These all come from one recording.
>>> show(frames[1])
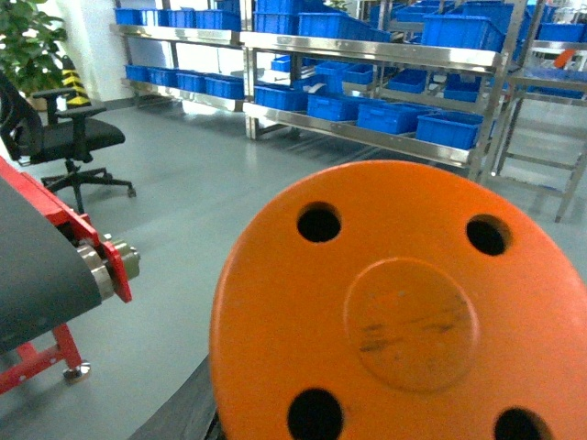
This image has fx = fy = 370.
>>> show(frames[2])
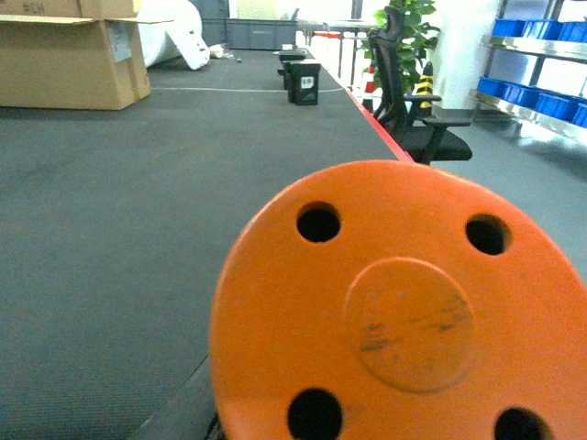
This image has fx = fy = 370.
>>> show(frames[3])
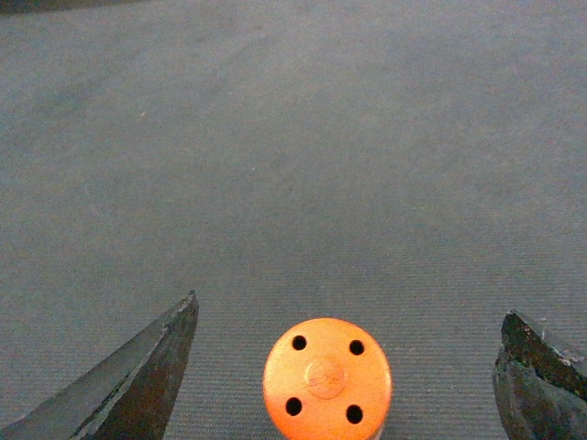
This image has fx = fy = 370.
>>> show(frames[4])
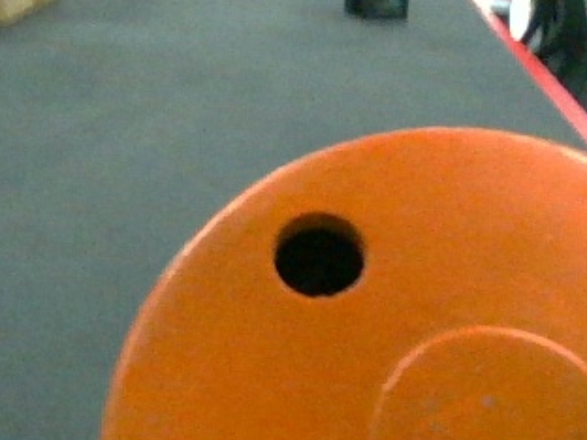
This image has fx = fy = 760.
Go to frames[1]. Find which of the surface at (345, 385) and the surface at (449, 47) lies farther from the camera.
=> The surface at (449, 47)
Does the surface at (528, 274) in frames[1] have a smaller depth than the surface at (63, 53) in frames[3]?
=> Yep
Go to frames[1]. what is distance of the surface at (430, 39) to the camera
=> ~215.1 centimeters
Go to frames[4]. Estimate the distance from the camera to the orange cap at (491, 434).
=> ~6.7 centimeters
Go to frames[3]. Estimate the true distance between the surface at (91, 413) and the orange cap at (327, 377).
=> ~8.4 centimeters
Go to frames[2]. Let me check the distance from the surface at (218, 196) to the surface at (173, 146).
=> ~30.9 centimeters
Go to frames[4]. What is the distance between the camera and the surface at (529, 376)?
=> ~6.8 centimeters
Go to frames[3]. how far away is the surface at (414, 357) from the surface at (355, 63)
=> ~38.8 centimeters
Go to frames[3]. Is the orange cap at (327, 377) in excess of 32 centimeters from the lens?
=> Nope
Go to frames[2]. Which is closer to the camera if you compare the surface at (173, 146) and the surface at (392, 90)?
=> The surface at (173, 146)
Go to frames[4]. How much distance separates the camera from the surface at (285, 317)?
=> ~7.3 centimeters
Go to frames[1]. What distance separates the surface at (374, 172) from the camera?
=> ~8.3 centimeters
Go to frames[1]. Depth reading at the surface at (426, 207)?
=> ~7.9 centimeters
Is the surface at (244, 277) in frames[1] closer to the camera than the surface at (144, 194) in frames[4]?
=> Yep
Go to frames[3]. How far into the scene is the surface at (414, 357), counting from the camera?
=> ~21.0 centimeters
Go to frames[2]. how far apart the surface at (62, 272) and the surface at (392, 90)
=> ~187.8 centimeters
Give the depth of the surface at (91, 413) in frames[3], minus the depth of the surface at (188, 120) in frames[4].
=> -77.8 centimeters
